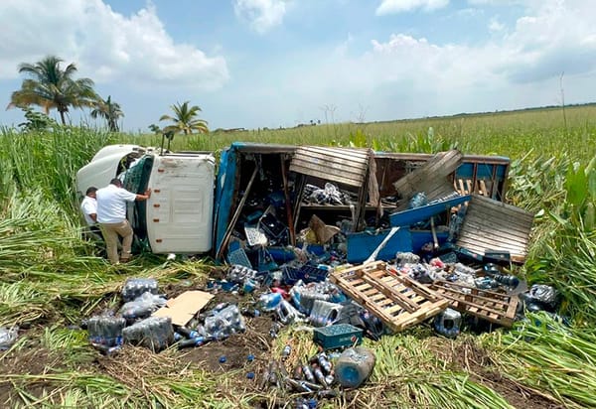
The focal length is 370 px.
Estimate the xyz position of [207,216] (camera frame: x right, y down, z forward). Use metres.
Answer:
(-1.55, 0.21, 6.35)

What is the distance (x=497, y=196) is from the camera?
6961 mm

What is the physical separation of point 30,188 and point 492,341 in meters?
8.17

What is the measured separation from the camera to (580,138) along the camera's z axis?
764 centimetres

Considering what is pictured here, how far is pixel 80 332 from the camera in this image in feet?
13.9

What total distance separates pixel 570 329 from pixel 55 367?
5118 millimetres

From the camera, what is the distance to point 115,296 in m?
5.08

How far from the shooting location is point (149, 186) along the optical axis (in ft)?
20.3

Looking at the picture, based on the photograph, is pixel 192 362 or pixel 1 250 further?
pixel 1 250

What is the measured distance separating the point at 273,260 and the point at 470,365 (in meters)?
3.32

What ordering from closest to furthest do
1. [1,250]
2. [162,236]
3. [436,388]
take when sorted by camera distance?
[436,388], [1,250], [162,236]

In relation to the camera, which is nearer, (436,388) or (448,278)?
(436,388)

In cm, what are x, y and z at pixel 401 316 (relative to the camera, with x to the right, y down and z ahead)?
(114, 122, 407)

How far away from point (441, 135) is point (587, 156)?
408cm

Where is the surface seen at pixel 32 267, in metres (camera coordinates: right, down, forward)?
(-3.75, 0.89, 5.26)

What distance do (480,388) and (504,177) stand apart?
15.8 ft

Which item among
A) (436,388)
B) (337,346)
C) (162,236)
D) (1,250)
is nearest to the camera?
(436,388)

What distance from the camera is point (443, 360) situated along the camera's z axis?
3.59m

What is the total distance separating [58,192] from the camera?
752 centimetres

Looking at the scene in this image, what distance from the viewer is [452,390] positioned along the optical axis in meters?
3.13

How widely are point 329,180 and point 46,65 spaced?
32091 mm

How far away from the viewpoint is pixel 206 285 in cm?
558

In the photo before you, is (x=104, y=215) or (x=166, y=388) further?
(x=104, y=215)
